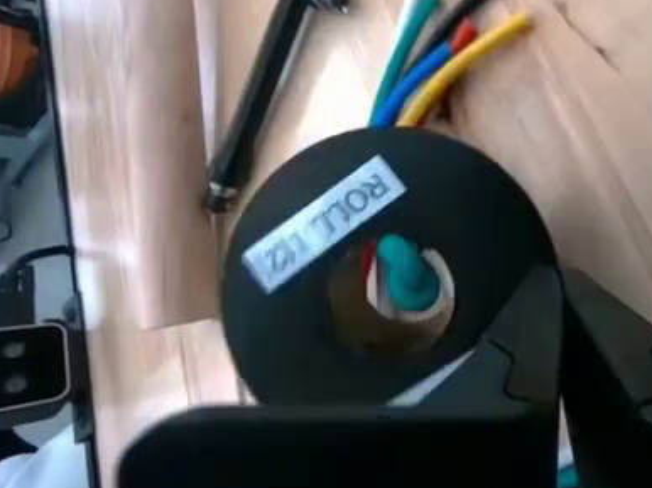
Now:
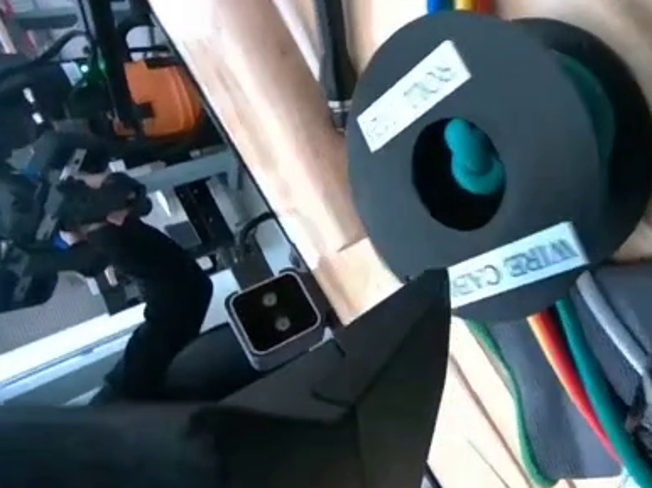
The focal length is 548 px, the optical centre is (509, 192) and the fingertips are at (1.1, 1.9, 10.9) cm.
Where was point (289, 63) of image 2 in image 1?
[186, 132]
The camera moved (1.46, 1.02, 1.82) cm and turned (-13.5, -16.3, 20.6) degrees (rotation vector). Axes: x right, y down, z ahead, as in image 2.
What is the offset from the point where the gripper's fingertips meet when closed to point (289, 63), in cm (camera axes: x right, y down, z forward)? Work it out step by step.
In image 1: (186, 132)
Lens distortion: small
With the camera's turn undone = (186, 132) rotated by (13.5, 16.3, -20.6) degrees = (340, 96)
Shift in x = 340 − 289 = 51 px
Pixels from centre = 340 − 509 = -169 px
Depth = (focal length × move right − pixels from centre × move ahead) ÷ shift = (548 × 1.46 − (-169) × 1.82) ÷ 51 = (800.08 − (-307.58)) ÷ 51 = 1107.66 ÷ 51 = 21.7 cm
Right of the camera = (x − centre x) × depth ÷ focal length = (289 − 509) × 21.7 ÷ 548 = -8.7 cm
Down from the camera = (y − centre y) × depth ÷ focal length = (63 − 192) × 21.7 ÷ 548 = -5.1 cm
From the fingertips = (right, down, depth) − fingertips = (-8.7, -5.1, 21.7) − (1.1, 1.9, 10.9) = (-9.8, -7.0, 10.8) cm
Would closing now pinch that exact spot? no
